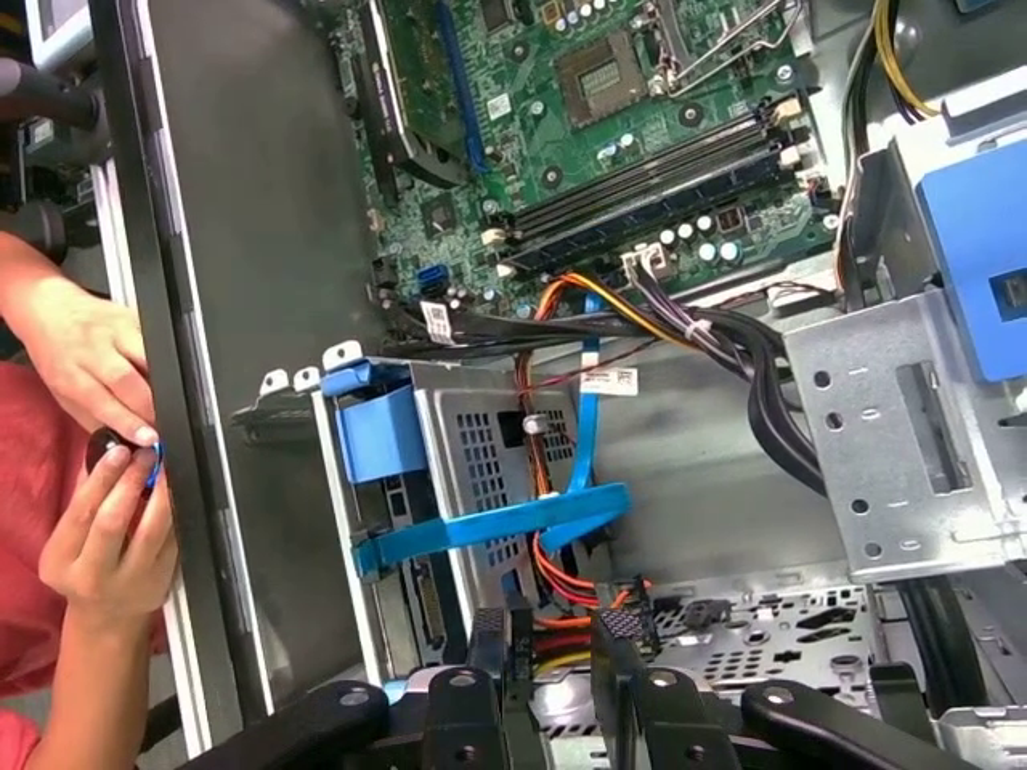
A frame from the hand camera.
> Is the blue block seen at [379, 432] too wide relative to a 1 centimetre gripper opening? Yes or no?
Yes
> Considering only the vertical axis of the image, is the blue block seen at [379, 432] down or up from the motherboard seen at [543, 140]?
Down
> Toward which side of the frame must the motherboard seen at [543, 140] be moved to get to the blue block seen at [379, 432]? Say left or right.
Left
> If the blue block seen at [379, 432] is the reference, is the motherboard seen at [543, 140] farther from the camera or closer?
Farther
